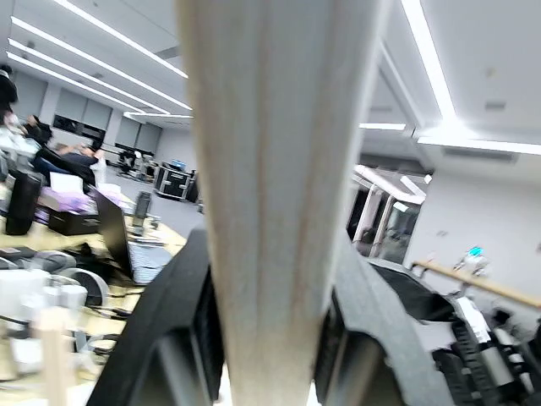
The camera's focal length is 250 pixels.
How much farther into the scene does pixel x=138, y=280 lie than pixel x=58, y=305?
~32.6 centimeters.
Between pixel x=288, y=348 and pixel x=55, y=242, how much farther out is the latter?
~84.4 centimeters.
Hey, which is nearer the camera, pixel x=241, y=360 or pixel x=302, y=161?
Pixel x=302, y=161.
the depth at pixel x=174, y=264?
~6.5 centimeters.
